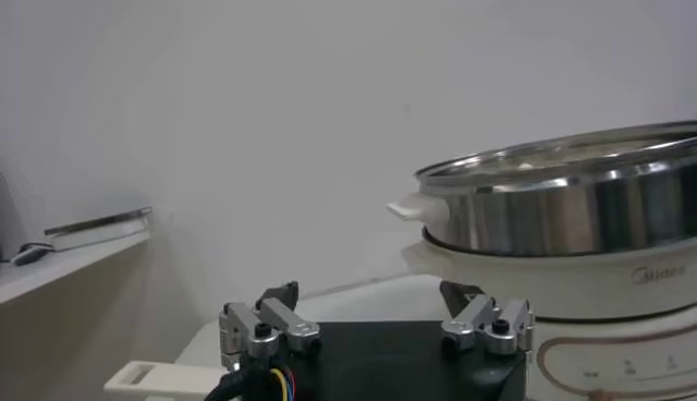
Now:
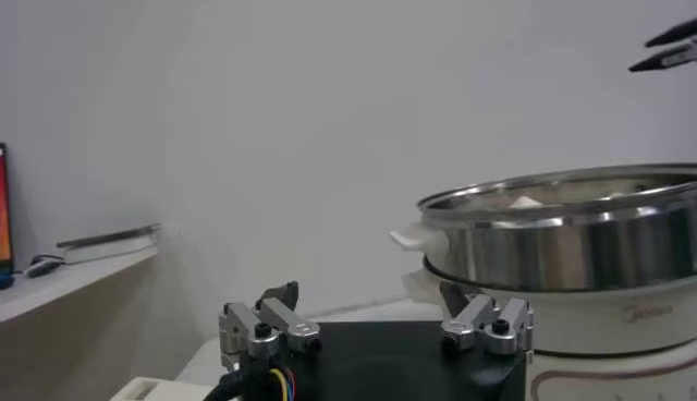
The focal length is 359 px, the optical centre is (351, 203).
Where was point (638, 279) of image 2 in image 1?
[648, 240]
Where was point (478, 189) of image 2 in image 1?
[478, 158]
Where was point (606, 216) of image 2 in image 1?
[613, 174]
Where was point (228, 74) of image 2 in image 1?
[212, 48]
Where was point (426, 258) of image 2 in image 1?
[426, 230]
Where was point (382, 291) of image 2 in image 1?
[381, 267]
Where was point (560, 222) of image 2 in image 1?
[565, 183]
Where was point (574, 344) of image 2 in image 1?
[580, 310]
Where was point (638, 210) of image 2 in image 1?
[648, 167]
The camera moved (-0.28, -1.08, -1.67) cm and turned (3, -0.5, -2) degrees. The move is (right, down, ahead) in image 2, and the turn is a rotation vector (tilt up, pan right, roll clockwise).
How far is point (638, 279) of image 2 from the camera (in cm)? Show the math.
Same point in image 1: (648, 240)
Lens distortion: small
Corrected for the turn = (648, 240) rotated by (-3, 0.5, 2) degrees = (654, 270)
Shift in x = 654 − 638 = 16 px
Pixels from centre = 654 − 351 = 303 px
Depth = (focal length × move right − pixels from centre × move ahead) ÷ shift = (359 × (-0.28) − 303 × (-1.67)) ÷ 16 = (-100.52 − (-506.01)) ÷ 16 = 405.49 ÷ 16 = 25.3 cm
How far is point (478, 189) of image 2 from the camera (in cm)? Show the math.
Same point in image 1: (478, 158)
Lens distortion: small
Corrected for the turn = (478, 158) rotated by (-3, 0.5, 2) degrees = (482, 181)
Shift in y = 181 − 189 = -8 px, too small to triangulate
Estimated depth ≈ 48.6 cm
